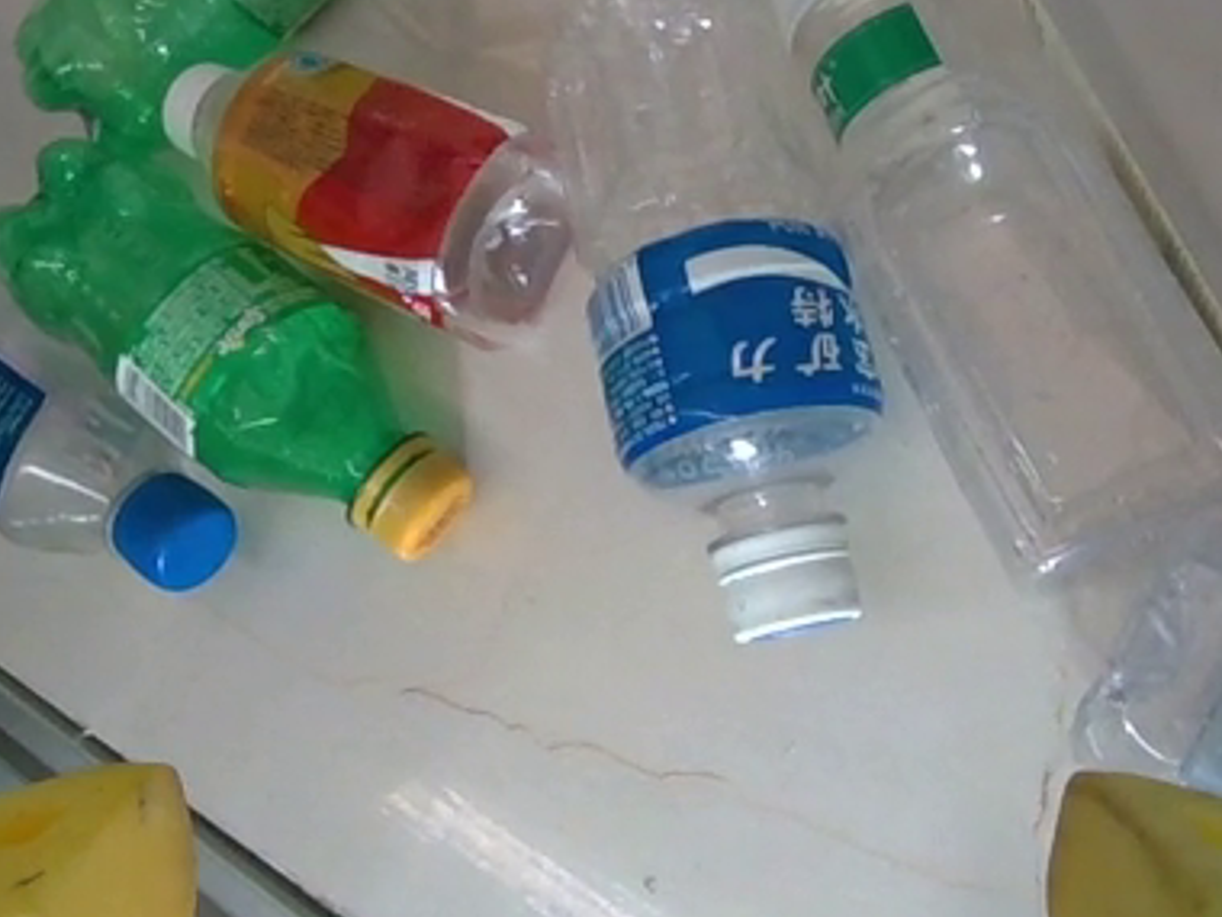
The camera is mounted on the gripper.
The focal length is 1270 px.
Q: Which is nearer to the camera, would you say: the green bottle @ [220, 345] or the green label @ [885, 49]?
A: the green label
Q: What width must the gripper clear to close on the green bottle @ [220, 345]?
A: 5.6 cm
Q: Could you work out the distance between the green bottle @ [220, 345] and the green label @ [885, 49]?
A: 18.6 cm
